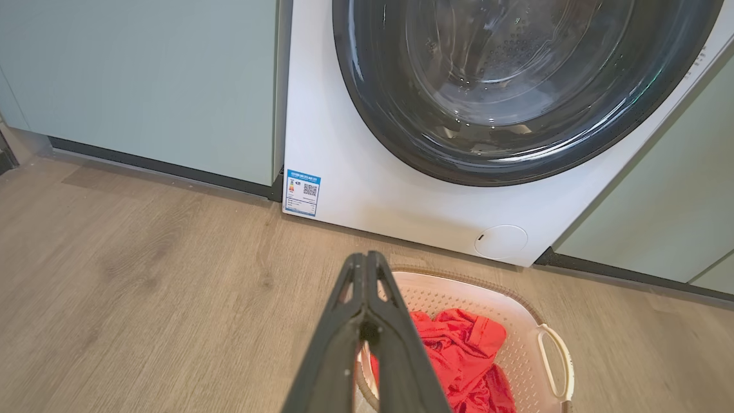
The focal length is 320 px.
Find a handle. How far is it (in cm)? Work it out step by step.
Location: (546, 329)
Edges: (547, 325), (569, 400)
Span in pixels = √((569 − 547)² + (400 − 325)²) = 78 px
Physical span ≈ 10.6 cm
Depth = focal length × physical span / span in pixels = 320 × 10.6 / 78 = 43.5 cm
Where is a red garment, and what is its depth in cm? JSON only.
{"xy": [463, 337], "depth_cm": 53.0}
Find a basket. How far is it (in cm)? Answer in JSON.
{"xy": [437, 290], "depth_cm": 54.0}
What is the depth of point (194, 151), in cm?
62.8
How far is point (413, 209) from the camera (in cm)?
66.6
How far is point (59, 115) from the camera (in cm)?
59.3
